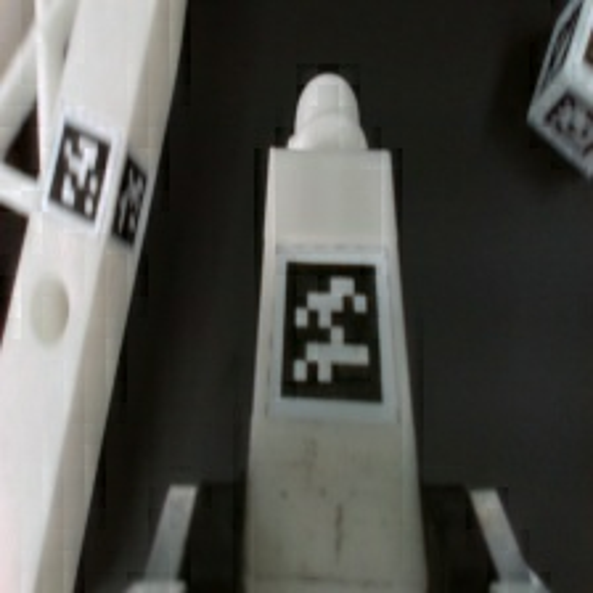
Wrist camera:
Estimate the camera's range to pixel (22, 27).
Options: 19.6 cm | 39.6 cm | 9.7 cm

19.6 cm

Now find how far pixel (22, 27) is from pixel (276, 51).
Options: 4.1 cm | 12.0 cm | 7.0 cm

12.0 cm

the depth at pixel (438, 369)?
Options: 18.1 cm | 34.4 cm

18.1 cm

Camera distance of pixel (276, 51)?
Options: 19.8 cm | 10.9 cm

19.8 cm

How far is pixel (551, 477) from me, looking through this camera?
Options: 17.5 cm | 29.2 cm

17.5 cm

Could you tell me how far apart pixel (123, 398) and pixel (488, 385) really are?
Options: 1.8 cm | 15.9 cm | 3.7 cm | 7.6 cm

15.9 cm

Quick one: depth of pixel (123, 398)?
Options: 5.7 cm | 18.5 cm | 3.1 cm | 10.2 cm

18.5 cm

